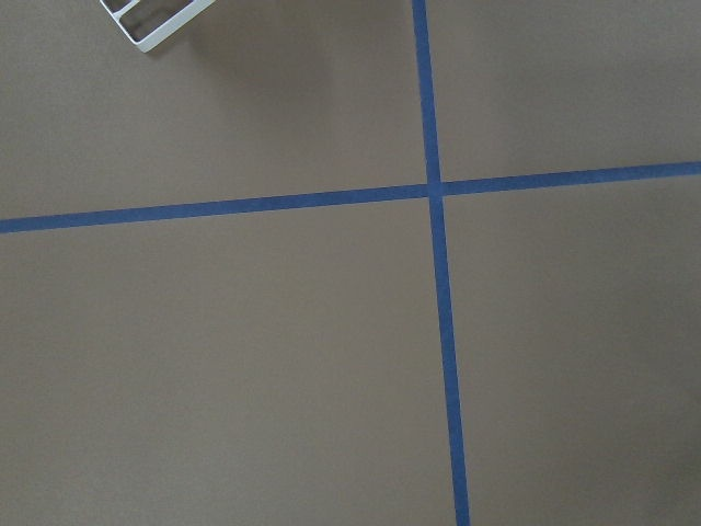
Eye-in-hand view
Estimate the camera's range to the point at (x=277, y=79). Give it in centimetres. A rough figure will do.
Answer:
38 centimetres
What depth does the camera see the point at (x=26, y=281) at? Give it in centimetres. A rough figure will do.
Answer:
38 centimetres
Can you tell how far the point at (x=114, y=112) is from the camera? Give it in centimetres. A rough figure will do.
Answer:
38 centimetres
